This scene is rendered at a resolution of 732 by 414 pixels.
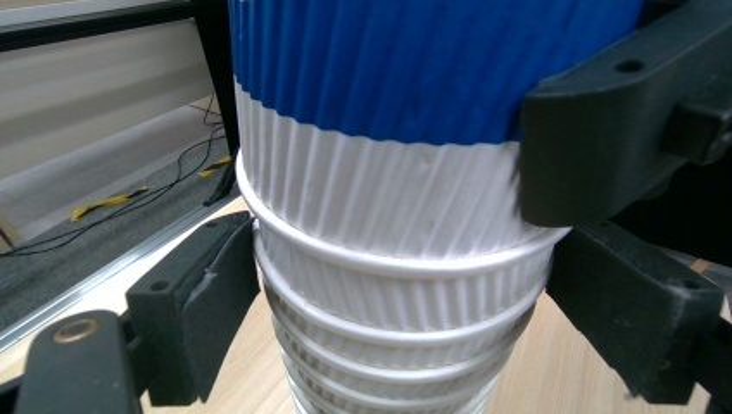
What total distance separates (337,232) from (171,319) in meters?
0.033

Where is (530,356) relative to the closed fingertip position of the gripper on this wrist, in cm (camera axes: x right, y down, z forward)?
(15.1, 14.0, 24.9)

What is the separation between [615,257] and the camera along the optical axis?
0.067 meters

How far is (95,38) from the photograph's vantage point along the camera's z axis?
1.291 m

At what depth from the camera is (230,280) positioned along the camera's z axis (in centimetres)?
7.9

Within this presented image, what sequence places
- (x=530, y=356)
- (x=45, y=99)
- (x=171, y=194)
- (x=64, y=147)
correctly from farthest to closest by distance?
(x=171, y=194)
(x=64, y=147)
(x=45, y=99)
(x=530, y=356)

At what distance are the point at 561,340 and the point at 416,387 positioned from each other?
0.370 meters

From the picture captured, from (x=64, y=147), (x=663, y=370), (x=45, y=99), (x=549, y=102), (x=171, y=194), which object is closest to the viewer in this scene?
(x=549, y=102)

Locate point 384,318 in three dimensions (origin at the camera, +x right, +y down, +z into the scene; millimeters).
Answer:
(3, 19, 64)

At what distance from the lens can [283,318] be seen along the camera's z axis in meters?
0.080

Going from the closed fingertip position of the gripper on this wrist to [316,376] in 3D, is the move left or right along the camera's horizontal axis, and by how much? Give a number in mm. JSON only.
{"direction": "left", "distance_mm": 22}

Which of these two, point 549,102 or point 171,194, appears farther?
point 171,194

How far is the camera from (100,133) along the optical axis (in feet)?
4.696

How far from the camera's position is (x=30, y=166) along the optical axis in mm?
1262

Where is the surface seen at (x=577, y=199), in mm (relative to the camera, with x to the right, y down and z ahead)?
(25, -1, 44)

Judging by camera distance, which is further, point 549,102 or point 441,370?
point 441,370

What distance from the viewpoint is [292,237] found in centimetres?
6.0

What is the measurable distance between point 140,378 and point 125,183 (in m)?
1.878

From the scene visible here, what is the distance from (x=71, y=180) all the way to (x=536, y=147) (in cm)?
202.4

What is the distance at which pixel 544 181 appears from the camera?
4.4 centimetres

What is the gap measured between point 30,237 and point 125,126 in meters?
0.523

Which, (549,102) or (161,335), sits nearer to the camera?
(549,102)

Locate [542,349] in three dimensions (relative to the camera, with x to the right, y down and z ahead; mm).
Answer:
(177, 142, 368)

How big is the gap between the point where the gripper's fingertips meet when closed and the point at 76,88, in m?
1.622

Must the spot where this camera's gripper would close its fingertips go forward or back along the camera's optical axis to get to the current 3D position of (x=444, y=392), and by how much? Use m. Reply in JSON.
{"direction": "back", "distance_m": 0.033}

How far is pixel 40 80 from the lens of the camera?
3.933 ft

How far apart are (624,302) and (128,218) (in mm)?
1695
